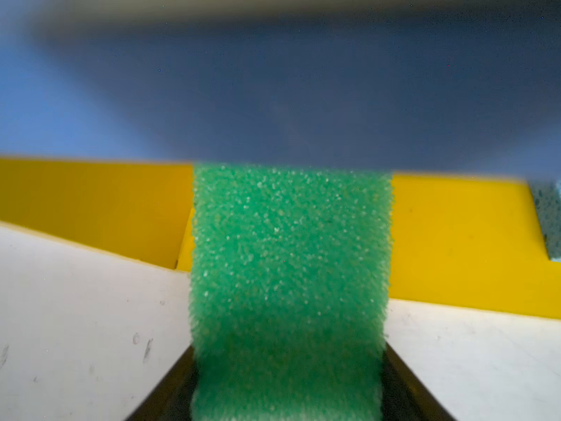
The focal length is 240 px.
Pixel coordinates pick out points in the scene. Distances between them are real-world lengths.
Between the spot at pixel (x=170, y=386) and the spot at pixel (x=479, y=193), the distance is 17 cm.
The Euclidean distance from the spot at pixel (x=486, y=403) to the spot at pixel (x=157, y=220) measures 18 cm.
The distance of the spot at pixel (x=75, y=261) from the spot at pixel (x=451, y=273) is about 24 cm.
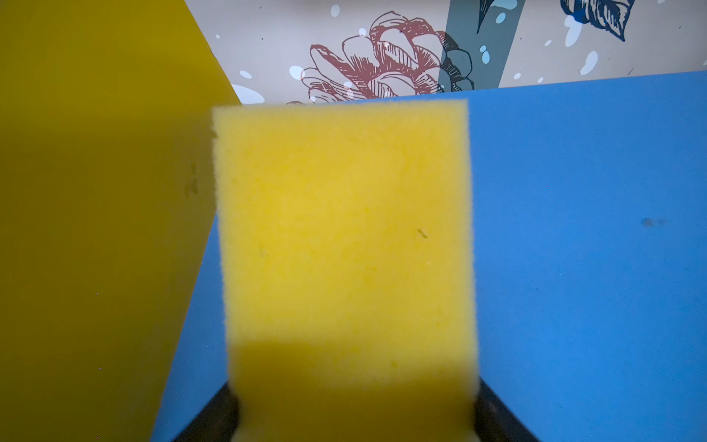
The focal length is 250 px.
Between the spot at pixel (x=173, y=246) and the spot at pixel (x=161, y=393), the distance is 6 cm.
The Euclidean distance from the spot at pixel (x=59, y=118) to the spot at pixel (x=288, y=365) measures 10 cm.
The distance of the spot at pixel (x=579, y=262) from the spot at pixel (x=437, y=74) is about 31 cm.
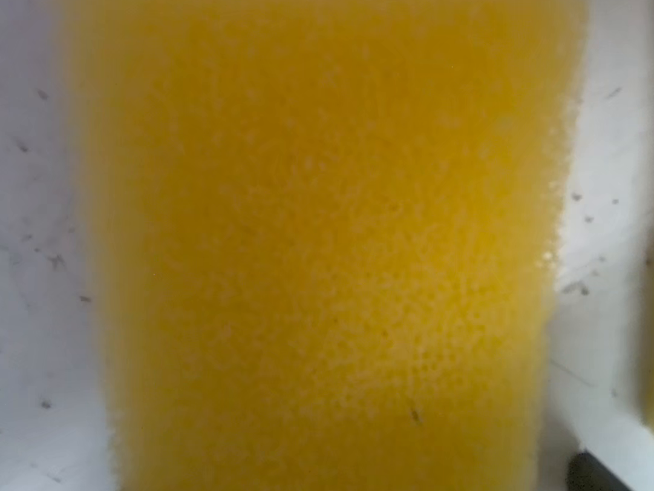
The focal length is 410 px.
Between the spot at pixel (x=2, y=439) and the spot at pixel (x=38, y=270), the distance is 4 cm.
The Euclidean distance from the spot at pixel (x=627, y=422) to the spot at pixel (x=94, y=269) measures 12 cm.
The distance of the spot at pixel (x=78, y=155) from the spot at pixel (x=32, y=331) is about 4 cm.
